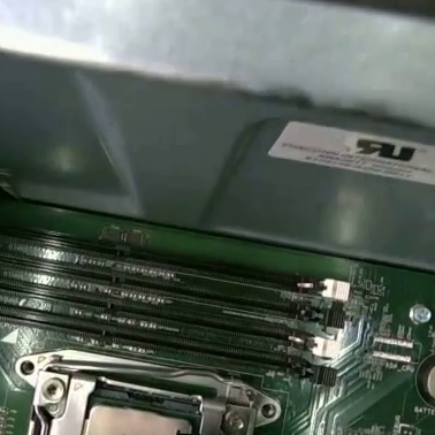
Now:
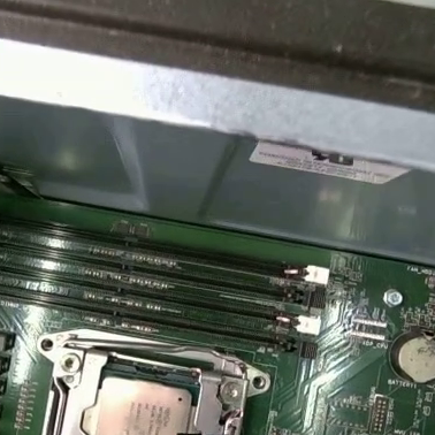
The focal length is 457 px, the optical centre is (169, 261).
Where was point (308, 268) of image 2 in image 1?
[326, 282]
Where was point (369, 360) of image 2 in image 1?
[393, 385]
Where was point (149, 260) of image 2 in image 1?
[143, 272]
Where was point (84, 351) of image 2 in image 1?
[69, 375]
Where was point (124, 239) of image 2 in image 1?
[115, 248]
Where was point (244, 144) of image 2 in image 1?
[264, 133]
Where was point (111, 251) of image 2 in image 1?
[100, 261]
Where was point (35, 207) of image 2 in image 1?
[13, 212]
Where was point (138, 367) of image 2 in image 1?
[131, 394]
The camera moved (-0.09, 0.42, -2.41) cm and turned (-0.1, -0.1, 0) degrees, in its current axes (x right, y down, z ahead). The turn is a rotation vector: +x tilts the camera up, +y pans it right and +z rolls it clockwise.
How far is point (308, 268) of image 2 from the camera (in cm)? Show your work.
Match in image 1: (326, 282)
Lens distortion: small
Without the rotation = (326, 282) rotated by (0.1, 0.1, 0) degrees = (327, 281)
Shift in x = 327 - 308 = 19 px
Pixels from centre = 327 - 169 = 158 px
Depth = (focal length * move right - pixels from centre * move ahead) / shift = (457 * (-0.09) - 158 * (-2.41)) / 19 = (-41.13 - (-380.78)) / 19 = 339.65 / 19 = 17.9 cm
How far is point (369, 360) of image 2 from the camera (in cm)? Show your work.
Match in image 1: (393, 385)
Lens distortion: small
Without the rotation = (393, 385) rotated by (0.1, 0.1, 0) degrees = (394, 384)
Shift in x = 394 - 369 = 25 px
Pixels from centre = 394 - 169 = 225 px
Depth = (focal length * move right - pixels from centre * move ahead) / shift = (457 * (-0.09) - 225 * (-2.41)) / 25 = (-41.13 - (-542.25)) / 25 = 501.12 / 25 = 20.0 cm
